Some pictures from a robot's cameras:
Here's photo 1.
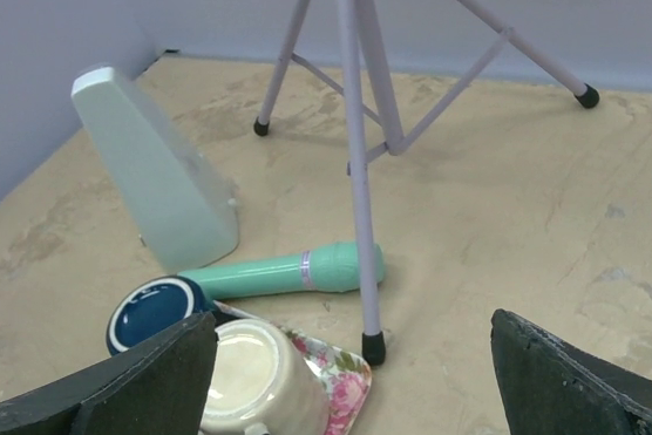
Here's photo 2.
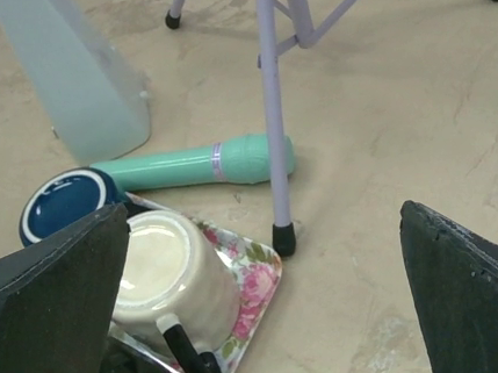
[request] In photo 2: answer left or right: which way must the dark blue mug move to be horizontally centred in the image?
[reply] right
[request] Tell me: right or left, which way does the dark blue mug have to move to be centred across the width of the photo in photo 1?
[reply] right
